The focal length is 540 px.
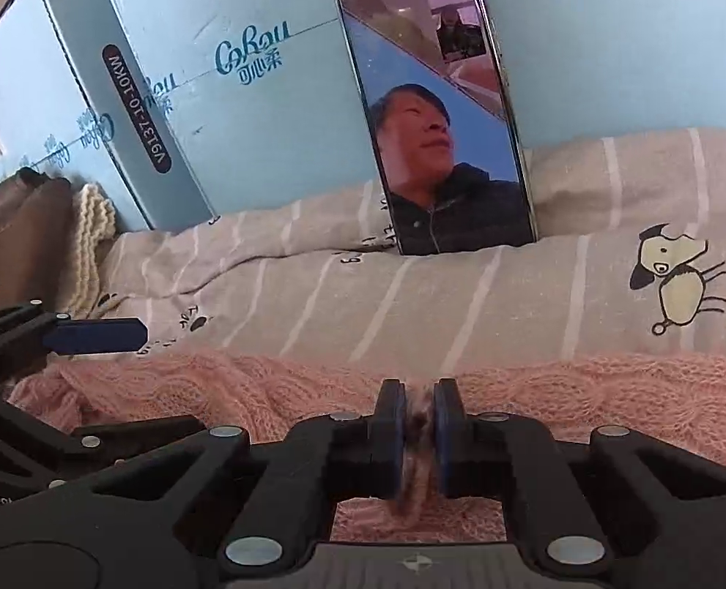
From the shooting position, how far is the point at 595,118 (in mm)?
268

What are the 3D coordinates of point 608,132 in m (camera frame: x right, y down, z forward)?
(0.134, -0.089, 0.270)

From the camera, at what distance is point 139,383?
240 millimetres

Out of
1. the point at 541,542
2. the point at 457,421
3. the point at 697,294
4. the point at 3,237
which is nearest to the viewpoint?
the point at 541,542

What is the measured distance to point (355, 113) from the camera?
1.001 ft

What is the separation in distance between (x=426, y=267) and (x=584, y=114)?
12.2 centimetres

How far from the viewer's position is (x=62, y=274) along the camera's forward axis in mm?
395

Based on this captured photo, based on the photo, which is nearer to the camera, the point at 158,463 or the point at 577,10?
the point at 158,463

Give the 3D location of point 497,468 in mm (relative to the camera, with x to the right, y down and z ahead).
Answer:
(23, 31, 90)

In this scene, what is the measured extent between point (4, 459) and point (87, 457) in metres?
0.033

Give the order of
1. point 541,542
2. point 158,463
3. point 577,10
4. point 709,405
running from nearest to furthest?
point 541,542 → point 158,463 → point 709,405 → point 577,10

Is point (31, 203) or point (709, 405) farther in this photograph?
point (31, 203)

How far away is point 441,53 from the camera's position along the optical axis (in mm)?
250

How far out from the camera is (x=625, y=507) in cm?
6.8

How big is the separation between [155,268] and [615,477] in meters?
0.370

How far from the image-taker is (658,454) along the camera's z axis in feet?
0.249

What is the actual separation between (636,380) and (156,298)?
314 millimetres

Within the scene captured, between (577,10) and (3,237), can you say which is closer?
(577,10)

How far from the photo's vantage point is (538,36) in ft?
0.828

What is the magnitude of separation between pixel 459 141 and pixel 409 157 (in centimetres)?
2.8

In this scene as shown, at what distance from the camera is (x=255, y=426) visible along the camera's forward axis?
0.622 feet

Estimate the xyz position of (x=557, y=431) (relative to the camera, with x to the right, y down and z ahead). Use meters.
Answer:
(0.056, 0.041, 0.150)

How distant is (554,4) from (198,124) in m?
0.231
